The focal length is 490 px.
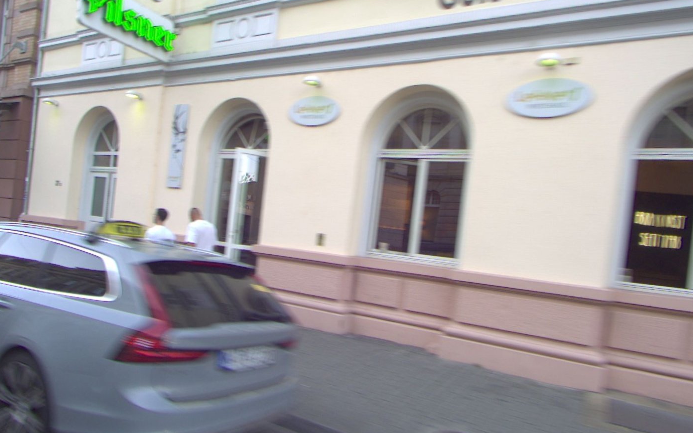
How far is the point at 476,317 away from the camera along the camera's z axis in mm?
6616

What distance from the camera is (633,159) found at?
635 centimetres

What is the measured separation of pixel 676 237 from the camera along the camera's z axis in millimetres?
10883

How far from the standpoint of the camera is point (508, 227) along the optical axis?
6607mm

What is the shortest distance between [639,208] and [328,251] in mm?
7501

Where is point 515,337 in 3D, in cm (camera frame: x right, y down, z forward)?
(219, 152, 637)

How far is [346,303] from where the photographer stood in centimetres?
783

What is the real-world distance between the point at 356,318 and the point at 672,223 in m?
7.74

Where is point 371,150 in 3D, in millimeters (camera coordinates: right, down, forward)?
(399, -1010, 8036)

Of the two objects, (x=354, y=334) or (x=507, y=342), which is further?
(x=354, y=334)

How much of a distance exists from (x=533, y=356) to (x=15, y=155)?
504 inches

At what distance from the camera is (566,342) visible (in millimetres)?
6115

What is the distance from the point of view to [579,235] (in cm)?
620

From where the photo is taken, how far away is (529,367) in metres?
6.18

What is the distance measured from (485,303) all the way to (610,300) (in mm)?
1461

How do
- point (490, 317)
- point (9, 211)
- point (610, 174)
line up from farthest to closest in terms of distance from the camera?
1. point (9, 211)
2. point (490, 317)
3. point (610, 174)

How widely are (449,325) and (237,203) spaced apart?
421 centimetres

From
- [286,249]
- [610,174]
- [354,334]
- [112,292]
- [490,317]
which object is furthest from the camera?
[286,249]

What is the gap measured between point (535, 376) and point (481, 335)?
32.0 inches

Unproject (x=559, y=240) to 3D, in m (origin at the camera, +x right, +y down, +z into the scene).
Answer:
(2.68, 0.30, 6.30)

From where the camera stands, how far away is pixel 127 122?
10.5 meters

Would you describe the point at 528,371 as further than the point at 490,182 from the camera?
No

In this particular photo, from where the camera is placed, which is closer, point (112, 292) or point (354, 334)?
point (112, 292)
